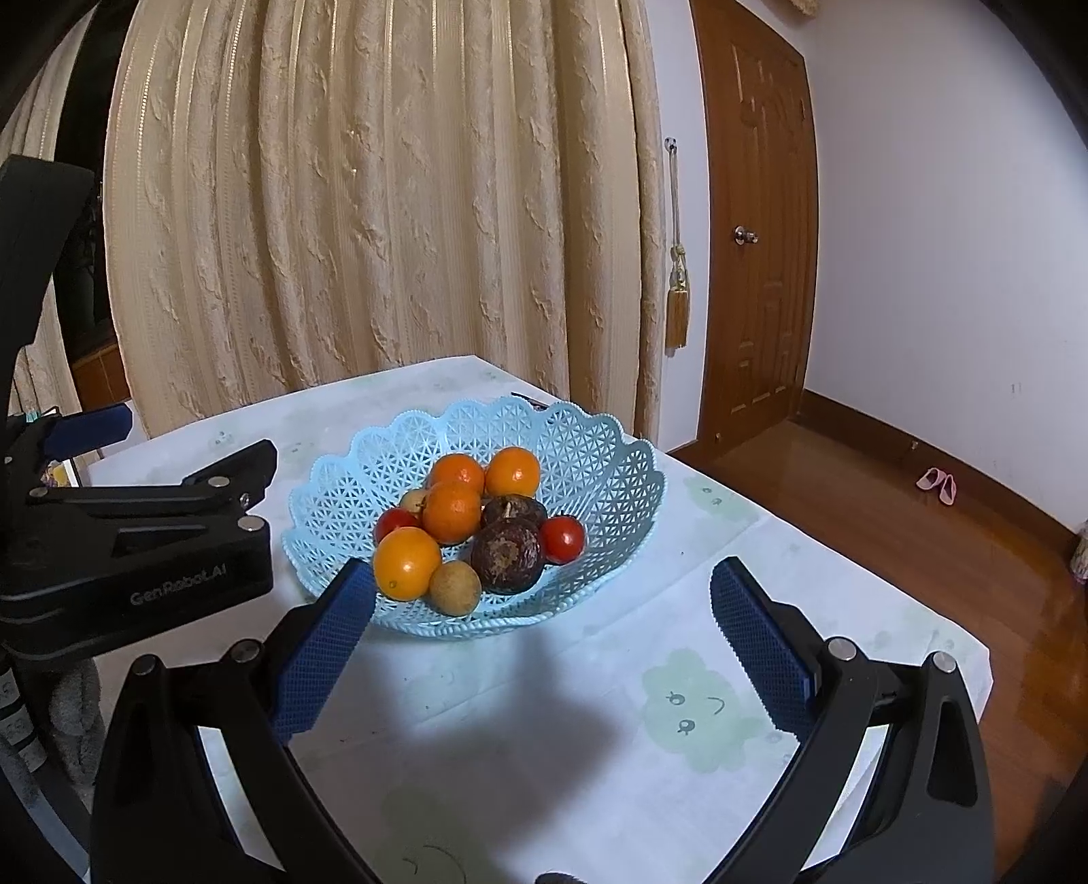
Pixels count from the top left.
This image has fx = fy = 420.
Is the dark fruit seen at (x=508, y=557) broader than 20 mm?
yes
In the camera's frame, what displacement brings the tomato seen at (x=561, y=532) to where the light blue lattice basket seen at (x=598, y=477) is? Give left/right, up/down and forward/back.
27 mm right, then 28 mm up, then 46 mm forward
